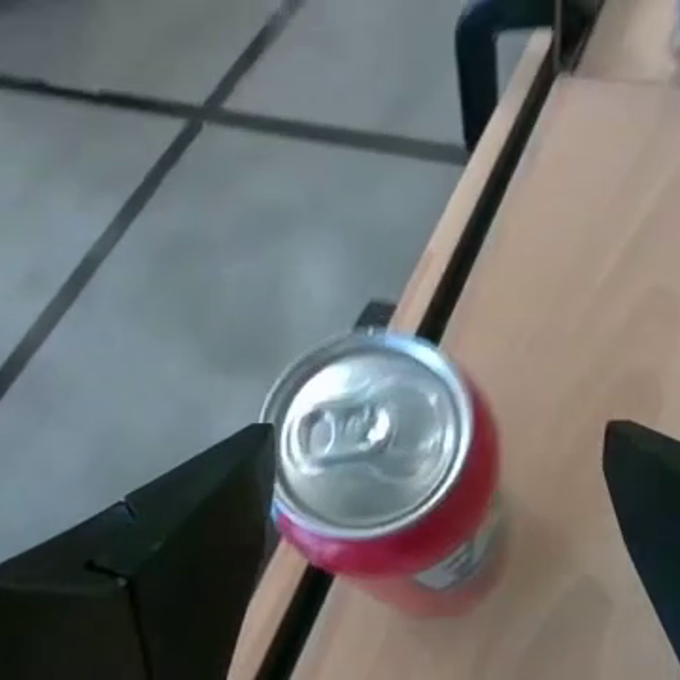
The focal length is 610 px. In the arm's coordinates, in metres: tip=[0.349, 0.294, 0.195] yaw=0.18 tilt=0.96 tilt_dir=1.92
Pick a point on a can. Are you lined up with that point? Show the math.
Can: at (386, 471)
Spot straight below the gripper: (470, 511)
Gap right in the picture ≈ -0.017 m
Gap up in the picture ≈ 0.008 m
Picture right, in the arm's axes = (cos(yaw), sin(yaw)) = (cos(0.18), sin(0.18)) = (0.984, 0.179)
Picture up, in the arm's axes = (-sin(yaw), cos(yaw)) = (-0.179, 0.984)
Move = gap right × picture right + gap up × picture up = -0.017 × (0.984, 0.179) + 0.008 × (-0.179, 0.984) = (-0.018, 0.005) m
Target = tip + move = (0.349, 0.294) + (-0.018, 0.005) = (0.331, 0.299) m
Distance to move = √((-0.018)² + 0.005²) = 0.019 m
Lined up (within 0.02 m)? 0.019 < 0.02, so yes
